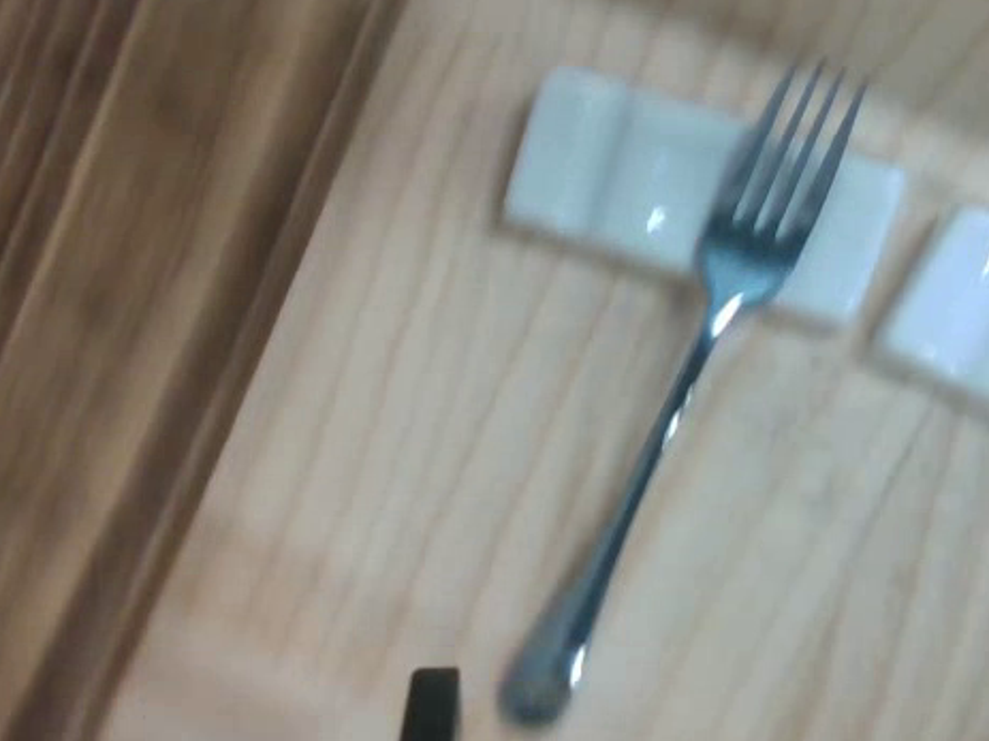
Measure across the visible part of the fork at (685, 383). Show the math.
True size ≈ 18.3 cm
Edge pixels: (531, 724), (790, 154)
Size in pixels = √((790 - 531)² + (724 - 154)²) = 626 px
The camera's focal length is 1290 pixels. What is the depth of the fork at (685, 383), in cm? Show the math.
Distance from the camera = focal length · true size / size in pixels = 1290 · 18.3 / 626 = 37.7 cm
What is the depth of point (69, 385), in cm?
29.9
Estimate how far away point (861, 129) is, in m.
0.377
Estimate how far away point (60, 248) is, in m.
0.294
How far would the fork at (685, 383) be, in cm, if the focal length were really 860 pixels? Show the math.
Distance from the camera = focal length · true size / size in pixels = 860 · 18.3 / 626 = 25.1 cm
